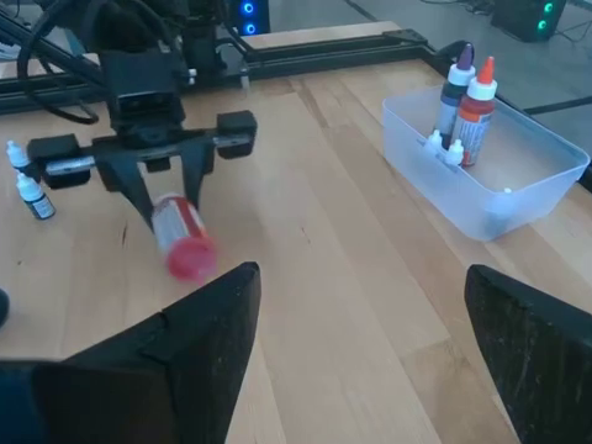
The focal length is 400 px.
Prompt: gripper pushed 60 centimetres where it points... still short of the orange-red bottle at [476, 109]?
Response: nope

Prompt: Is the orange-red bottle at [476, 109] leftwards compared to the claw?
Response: nope

